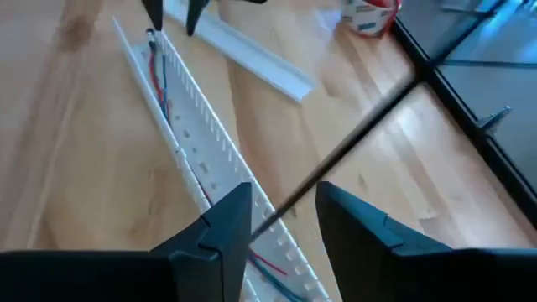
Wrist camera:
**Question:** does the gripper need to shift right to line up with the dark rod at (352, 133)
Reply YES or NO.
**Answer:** YES.

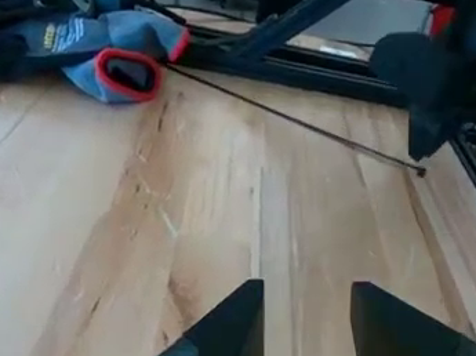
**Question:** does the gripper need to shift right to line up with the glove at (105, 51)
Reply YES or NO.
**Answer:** NO.

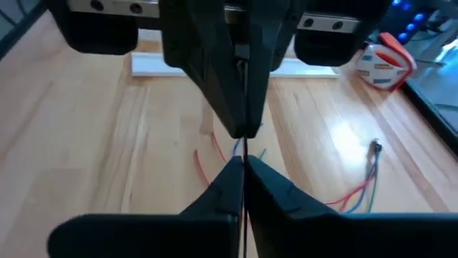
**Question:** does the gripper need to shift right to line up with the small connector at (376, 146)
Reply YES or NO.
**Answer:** YES.

